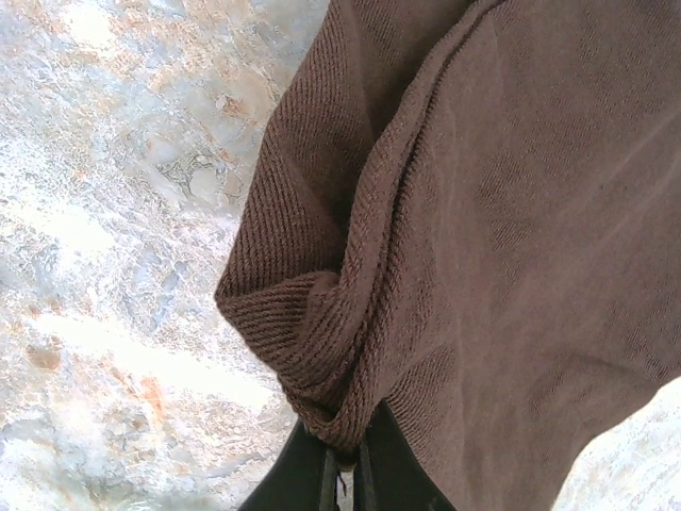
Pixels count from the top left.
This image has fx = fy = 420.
**Tell me the distance between the spot at column 47, row 267 and the spot at column 183, row 463. I need it in millimetres. Leave out the unit.**
104

**Relative to the camera, is the spot at column 215, row 378 nearer than the spot at column 47, row 267? Reply YES or NO.**
NO

**Estimate, in the real 3D scene, the distance from the spot at column 222, row 136 to the spot at column 17, row 371. I need it in millimetres. Leave out the unit.**
122

**How far back from the lens is the spot at column 516, row 296 (millimetres)? Leave out the unit.**
205

**From the camera, how far is the spot at column 17, row 371 (millimetres)? Leave out the unit.**
162

